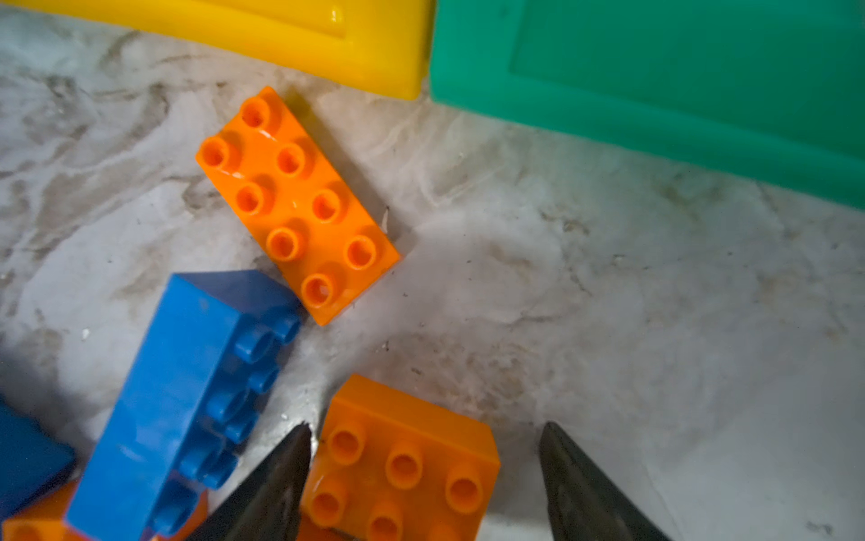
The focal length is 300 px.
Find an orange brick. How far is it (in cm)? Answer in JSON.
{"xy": [402, 468], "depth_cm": 7.8}
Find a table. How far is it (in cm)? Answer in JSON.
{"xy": [609, 281], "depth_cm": 9.5}
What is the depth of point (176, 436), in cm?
7.4
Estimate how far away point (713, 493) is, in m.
0.09
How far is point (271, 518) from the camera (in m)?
0.08
